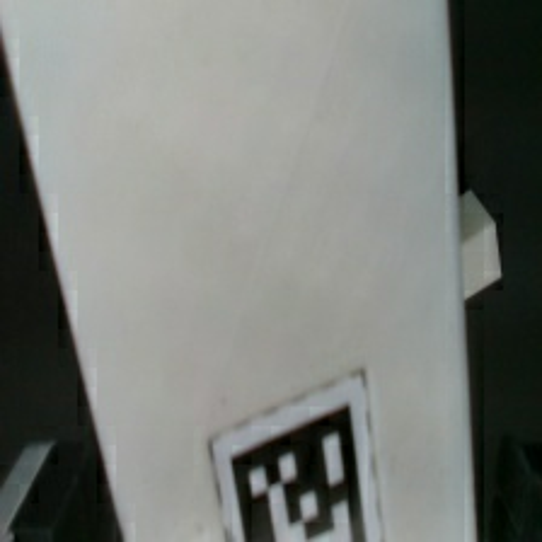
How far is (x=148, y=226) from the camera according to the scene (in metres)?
0.053

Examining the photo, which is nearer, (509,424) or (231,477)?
(231,477)

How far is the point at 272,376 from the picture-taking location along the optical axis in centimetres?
5.8

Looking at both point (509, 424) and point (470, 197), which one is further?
point (509, 424)

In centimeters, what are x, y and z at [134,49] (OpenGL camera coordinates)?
(-1.8, 1.5, -4.8)

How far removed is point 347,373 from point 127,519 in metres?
0.037

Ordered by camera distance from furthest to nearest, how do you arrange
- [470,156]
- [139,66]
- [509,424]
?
[509,424], [470,156], [139,66]

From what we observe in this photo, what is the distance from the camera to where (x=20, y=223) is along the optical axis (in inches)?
9.20

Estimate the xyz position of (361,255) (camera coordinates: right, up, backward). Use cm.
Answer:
(1.3, 0.1, -5.6)

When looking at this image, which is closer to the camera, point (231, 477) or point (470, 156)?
point (231, 477)

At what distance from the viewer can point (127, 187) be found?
0.169ft

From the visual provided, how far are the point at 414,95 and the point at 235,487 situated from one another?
0.140ft

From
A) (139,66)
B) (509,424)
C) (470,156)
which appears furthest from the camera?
(509,424)

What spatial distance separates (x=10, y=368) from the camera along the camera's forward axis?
0.257 meters

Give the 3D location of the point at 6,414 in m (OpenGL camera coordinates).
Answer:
(-0.187, -0.058, -0.266)

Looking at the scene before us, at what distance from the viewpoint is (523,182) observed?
0.230m

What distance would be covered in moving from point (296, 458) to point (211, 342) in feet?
0.057

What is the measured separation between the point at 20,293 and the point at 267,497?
0.797 ft

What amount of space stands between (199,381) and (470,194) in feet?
0.709

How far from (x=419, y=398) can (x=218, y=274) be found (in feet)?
0.110

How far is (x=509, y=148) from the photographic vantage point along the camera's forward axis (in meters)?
0.225

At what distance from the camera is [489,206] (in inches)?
9.20

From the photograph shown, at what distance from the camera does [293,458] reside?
0.061 m
